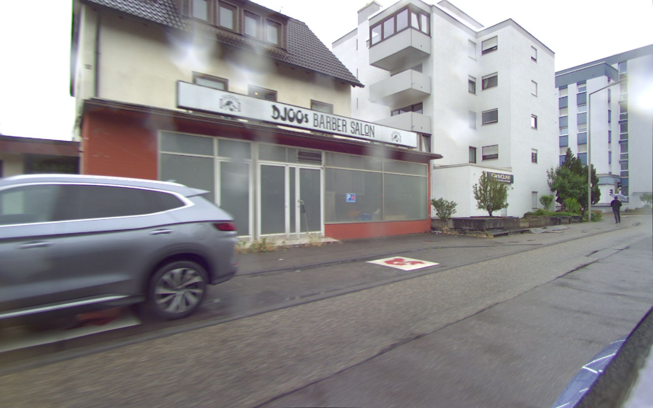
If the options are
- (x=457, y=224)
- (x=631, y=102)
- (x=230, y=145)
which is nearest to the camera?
(x=230, y=145)

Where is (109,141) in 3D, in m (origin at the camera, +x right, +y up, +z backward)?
(-4.78, 1.27, -7.58)

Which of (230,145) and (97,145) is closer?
(97,145)

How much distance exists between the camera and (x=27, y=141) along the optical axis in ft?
29.4

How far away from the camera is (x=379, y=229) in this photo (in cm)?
1298

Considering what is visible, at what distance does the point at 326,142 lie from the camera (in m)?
11.3

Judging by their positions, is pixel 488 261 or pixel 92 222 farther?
pixel 488 261

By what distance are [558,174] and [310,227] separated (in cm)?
2404

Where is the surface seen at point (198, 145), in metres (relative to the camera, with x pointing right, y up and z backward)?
(-3.22, 1.38, -8.81)

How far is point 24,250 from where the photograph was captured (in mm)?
3149

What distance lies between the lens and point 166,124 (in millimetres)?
8334

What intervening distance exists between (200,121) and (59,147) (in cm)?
435

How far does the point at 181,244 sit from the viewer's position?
4.08 metres

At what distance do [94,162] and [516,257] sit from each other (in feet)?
34.2

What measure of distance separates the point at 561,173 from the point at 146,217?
29.4 m

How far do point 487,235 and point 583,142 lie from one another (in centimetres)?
4718

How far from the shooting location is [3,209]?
3.14m

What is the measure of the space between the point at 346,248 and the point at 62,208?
6925mm

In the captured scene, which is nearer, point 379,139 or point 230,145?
point 230,145

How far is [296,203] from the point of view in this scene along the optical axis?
10640mm

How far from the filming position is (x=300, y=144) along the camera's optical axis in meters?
10.8

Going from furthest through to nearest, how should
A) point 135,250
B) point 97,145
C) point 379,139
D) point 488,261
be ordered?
point 379,139
point 488,261
point 97,145
point 135,250

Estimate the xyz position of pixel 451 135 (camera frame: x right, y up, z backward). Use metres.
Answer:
(9.46, 4.55, -24.70)
